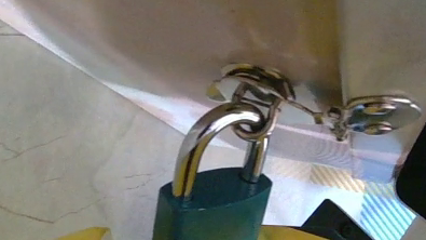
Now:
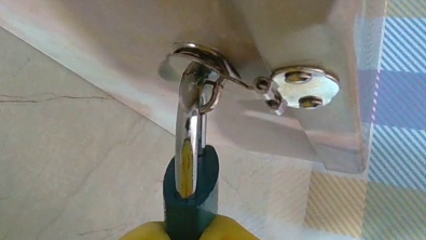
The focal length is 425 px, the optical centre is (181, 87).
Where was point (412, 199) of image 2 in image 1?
hidden
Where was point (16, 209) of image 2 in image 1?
[72, 148]
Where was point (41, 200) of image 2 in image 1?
[93, 141]
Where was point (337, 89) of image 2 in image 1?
moved
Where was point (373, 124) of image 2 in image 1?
hidden
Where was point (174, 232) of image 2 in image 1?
on the gripper
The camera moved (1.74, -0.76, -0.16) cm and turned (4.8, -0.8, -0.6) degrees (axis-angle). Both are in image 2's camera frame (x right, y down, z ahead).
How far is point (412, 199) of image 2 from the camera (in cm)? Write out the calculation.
In image 1: hidden, so can't triangulate
Depth by eye ≈ 61.9 cm
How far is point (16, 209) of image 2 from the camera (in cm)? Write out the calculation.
In image 1: (72, 148)
Lens distortion: small
Without the rotation = (72, 148) rotated by (-4.8, 0.8, 0.6) degrees = (76, 183)
Shift in x = 76 - 16 = 60 px
Pixels from centre = 76 - 181 = -105 px
Depth = (focal length * move right - pixels from centre * move ahead) / shift = (425 * 1.74 - (-105) * (-0.16)) / 60 = (739.5 - 16.8) / 60 = 722.7 / 60 = 12.0 cm
